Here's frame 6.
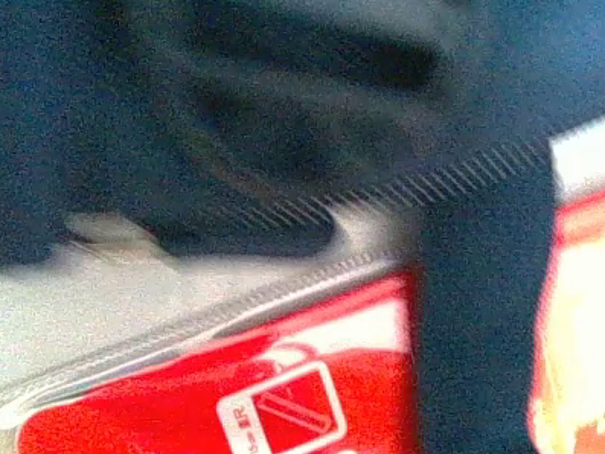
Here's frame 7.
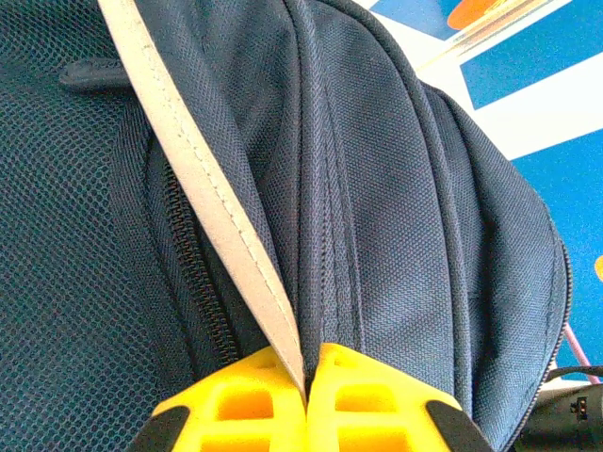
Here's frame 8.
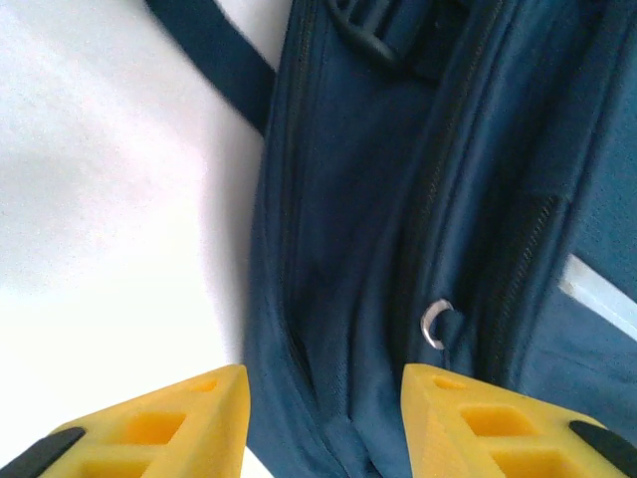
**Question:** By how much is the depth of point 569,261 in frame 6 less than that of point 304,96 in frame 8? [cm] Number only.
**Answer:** 2.1

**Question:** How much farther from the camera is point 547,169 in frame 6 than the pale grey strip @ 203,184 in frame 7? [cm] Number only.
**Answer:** 3.2

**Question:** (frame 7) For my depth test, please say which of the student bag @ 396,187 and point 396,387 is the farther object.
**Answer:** student bag @ 396,187

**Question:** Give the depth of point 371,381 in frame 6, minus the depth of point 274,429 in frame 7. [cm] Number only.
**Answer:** 4.4

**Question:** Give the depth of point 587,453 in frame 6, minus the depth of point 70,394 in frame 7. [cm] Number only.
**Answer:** 2.6

